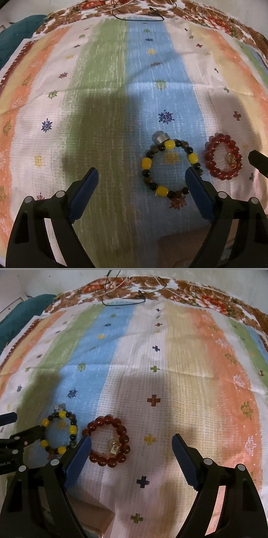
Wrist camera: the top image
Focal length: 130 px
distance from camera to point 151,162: 15 centimeters
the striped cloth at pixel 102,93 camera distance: 19 centimeters
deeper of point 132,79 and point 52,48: Point 52,48
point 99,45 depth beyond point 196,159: 10 centimeters
